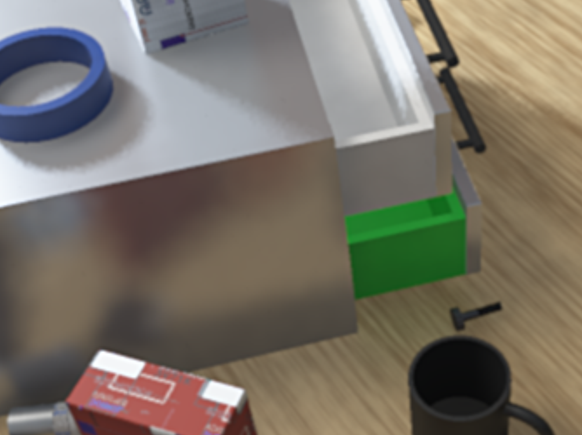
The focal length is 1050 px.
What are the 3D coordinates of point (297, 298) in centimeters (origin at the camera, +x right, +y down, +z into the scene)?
(0.5, 6.0, 78.1)

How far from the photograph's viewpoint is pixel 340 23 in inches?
36.11

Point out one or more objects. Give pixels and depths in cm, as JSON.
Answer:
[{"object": "battery", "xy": [40, 423], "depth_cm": 77.5}]

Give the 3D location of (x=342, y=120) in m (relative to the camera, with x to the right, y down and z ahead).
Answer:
(0.041, -0.076, 0.829)

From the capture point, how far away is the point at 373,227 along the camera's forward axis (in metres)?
0.879

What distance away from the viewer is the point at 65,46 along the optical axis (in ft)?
2.464

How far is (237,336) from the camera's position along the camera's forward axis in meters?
0.800

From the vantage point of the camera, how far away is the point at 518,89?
3.290ft

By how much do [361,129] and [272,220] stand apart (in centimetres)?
14.0

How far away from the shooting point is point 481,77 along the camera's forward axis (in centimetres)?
102.2

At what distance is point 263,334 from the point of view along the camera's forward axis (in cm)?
80.4

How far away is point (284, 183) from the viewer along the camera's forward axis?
69.7cm
